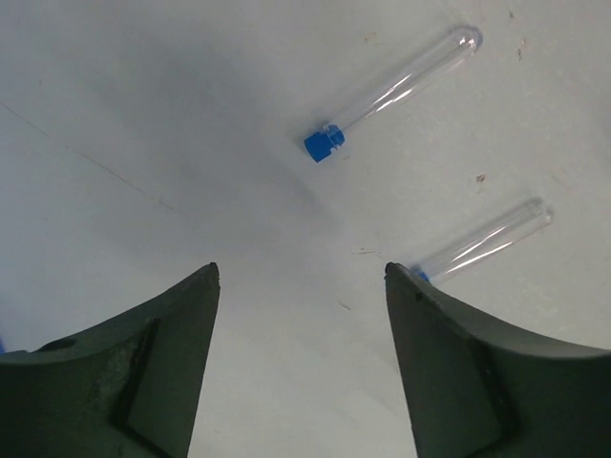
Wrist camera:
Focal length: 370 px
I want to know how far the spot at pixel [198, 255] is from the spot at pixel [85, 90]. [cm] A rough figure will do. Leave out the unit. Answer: 10
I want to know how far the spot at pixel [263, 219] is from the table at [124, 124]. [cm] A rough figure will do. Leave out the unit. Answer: 8
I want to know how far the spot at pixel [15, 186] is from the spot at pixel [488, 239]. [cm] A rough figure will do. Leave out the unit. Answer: 26
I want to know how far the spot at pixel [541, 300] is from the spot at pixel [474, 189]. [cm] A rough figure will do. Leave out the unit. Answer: 8
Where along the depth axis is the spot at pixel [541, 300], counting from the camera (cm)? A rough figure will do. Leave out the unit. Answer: 21
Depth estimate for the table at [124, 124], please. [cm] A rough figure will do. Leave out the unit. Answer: 19
